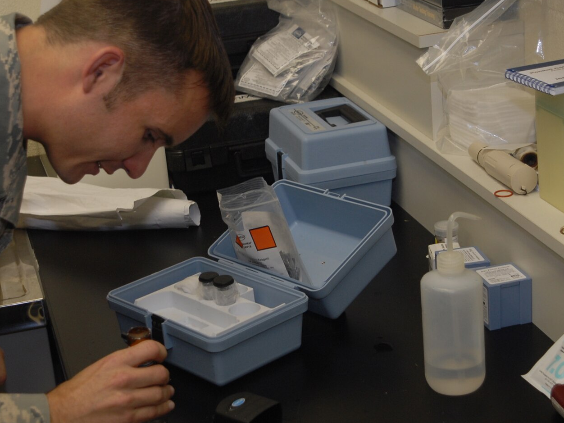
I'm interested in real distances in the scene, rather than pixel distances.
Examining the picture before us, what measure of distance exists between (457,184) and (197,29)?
698 millimetres

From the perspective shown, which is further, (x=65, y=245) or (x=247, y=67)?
(x=247, y=67)

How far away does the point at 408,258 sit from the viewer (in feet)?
5.43

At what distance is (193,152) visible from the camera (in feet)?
6.64

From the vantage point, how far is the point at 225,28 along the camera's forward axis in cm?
226

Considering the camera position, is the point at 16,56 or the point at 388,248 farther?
the point at 388,248

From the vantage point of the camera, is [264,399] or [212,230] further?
[212,230]

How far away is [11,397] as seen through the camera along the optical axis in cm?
101

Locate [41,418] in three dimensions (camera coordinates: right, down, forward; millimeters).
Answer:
(-298, 257, 1000)

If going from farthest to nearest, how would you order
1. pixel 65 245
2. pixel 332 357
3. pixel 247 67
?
pixel 247 67
pixel 65 245
pixel 332 357

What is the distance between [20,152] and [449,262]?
606 millimetres

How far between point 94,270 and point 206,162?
0.48 m

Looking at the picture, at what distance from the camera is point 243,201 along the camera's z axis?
4.98 feet

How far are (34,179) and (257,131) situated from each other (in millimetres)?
566

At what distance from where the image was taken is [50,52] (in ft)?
3.47

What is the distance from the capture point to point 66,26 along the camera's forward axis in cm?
108

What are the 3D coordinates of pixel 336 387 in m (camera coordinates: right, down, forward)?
(0.08, 0.27, 1.25)

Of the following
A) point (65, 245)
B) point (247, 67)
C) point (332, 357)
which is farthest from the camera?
point (247, 67)

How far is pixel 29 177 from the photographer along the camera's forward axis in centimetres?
198

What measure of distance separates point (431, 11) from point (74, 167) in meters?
0.86

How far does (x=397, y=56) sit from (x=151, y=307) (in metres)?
0.82

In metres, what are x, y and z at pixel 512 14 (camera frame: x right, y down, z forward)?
(0.44, -0.38, 1.58)

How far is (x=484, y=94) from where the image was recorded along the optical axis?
1.53 metres
